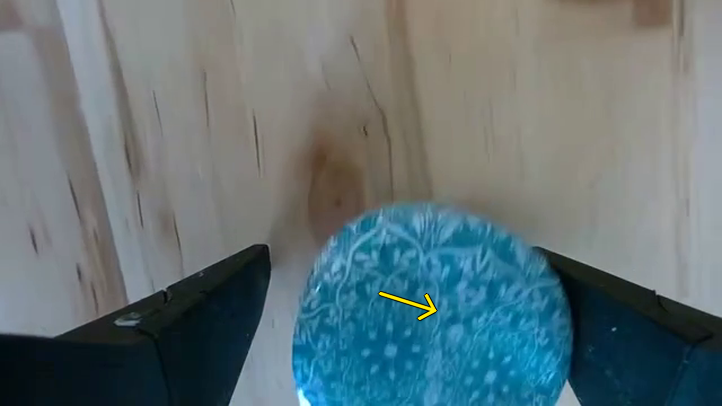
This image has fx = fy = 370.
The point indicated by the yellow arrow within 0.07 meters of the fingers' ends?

Yes

